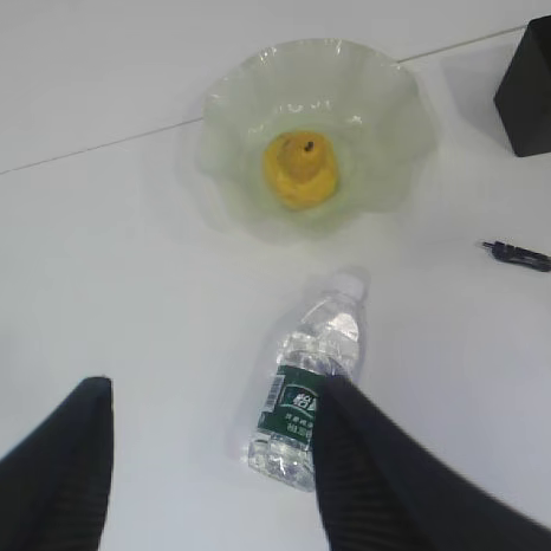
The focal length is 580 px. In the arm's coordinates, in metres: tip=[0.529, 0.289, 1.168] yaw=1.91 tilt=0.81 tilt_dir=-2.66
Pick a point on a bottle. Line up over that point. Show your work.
Bottle: at (323, 348)
Going straight down, the gripper lands at: (274, 504)
Error right in the picture ≈ 0.046 m
Error up in the picture ≈ 0.114 m
Picture right, in the arm's axes = (cos(yaw), sin(yaw)) = (cos(1.91), sin(1.91)) = (-0.333, 0.943)
Picture up, in the arm's axes = (-sin(yaw), cos(yaw)) = (-0.943, -0.333)
Move = error right × picture right + error up × picture up = 0.046 × (-0.333, 0.943) + 0.114 × (-0.943, -0.333) = (-0.123, 0.005) m
New position = tip + move = (0.529, 0.289) + (-0.123, 0.005) = (0.406, 0.294) m
Distance to move = √((-0.123)² + 0.005²) = 0.123 m
Lined up to begin with (within 0.02 m)? 0.123 ≥ 0.02, so no
